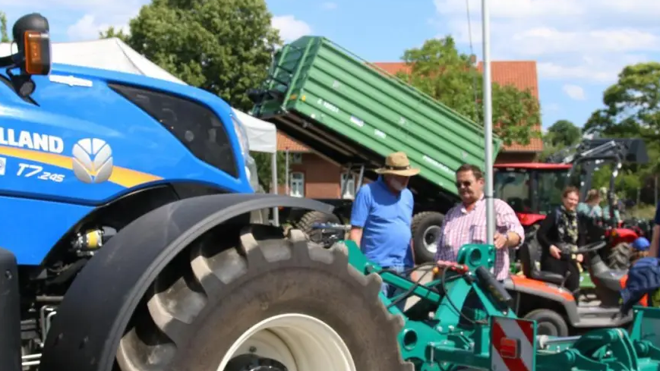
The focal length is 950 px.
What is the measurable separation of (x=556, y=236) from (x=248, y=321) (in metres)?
8.12

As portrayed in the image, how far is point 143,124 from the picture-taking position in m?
4.27

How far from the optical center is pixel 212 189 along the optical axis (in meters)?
4.50

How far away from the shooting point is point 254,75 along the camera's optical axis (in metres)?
32.9

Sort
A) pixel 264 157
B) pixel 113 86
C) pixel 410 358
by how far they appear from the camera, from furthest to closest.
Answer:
pixel 264 157, pixel 410 358, pixel 113 86

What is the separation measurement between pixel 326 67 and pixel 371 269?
392 inches

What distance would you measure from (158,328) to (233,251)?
41 centimetres

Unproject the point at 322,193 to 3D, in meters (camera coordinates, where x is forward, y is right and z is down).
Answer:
(35.04, -0.28, 0.31)

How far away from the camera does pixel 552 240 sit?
10.9m

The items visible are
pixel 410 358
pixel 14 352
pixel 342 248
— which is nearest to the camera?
pixel 14 352

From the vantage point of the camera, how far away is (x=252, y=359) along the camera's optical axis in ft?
11.3

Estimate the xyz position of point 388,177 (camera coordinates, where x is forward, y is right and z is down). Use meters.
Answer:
(6.47, 0.40, -0.06)

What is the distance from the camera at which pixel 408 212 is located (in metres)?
6.55

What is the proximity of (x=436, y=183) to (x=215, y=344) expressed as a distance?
42.3 ft

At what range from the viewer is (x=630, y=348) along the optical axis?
4.39 meters

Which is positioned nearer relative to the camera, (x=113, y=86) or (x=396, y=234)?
(x=113, y=86)

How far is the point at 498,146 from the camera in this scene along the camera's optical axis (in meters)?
22.0

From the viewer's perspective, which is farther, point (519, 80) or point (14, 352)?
point (519, 80)

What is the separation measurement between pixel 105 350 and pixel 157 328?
19cm

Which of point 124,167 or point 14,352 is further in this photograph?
point 124,167

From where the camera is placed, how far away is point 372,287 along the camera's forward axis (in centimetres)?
366

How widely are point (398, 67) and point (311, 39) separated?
35050 mm

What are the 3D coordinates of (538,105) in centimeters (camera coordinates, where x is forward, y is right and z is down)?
(3165, 685, -262)
